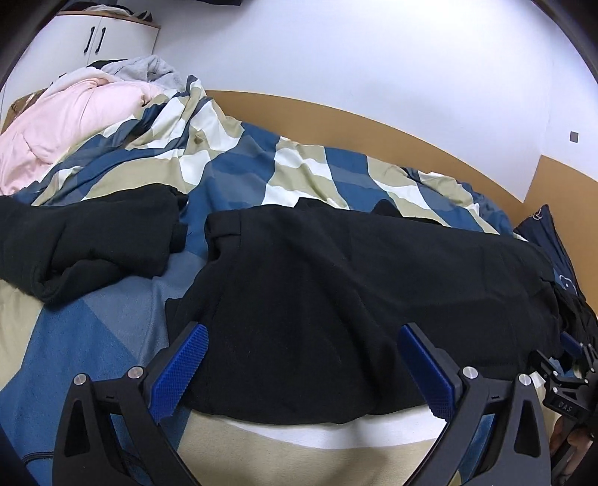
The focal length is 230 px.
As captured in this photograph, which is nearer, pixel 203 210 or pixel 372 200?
pixel 203 210

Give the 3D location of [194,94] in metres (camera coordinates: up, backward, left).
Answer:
(0.467, -0.492, 0.303)

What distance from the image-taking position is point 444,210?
64.1 cm

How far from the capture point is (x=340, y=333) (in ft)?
0.425

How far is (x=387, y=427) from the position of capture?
118mm

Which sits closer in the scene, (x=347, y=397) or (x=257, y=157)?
(x=347, y=397)

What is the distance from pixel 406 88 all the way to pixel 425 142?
252mm

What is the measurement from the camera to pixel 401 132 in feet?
2.602

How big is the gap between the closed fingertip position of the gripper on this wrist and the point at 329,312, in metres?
0.019

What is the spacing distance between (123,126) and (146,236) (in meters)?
0.384

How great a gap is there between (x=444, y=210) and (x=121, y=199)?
817 millimetres

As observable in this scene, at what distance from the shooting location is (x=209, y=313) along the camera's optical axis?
125 mm

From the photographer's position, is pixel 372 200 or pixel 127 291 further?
pixel 372 200

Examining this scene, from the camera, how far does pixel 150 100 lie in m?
0.407

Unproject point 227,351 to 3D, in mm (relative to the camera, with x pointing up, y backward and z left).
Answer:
(-52, -114, 40)

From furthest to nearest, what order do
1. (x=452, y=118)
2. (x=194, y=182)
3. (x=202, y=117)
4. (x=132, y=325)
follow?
(x=452, y=118) → (x=202, y=117) → (x=194, y=182) → (x=132, y=325)

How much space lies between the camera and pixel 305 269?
149mm

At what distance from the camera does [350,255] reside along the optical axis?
0.535 ft

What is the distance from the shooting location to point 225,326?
122 millimetres

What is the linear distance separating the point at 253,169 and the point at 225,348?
0.453 metres

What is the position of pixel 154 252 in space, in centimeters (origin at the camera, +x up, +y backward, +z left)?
(0.3, -16.8, 12.4)

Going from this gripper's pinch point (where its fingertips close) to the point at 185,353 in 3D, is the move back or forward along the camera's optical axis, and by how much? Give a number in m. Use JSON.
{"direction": "back", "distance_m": 0.049}

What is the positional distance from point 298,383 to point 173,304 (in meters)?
0.103

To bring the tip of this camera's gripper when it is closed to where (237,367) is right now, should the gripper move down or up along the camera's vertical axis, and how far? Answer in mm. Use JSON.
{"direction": "down", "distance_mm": 25}

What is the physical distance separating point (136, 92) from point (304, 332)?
0.677 metres

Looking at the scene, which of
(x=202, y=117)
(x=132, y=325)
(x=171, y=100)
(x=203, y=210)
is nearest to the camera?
(x=132, y=325)

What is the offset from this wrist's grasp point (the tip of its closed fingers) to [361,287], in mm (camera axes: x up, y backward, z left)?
(15, -13, -40)
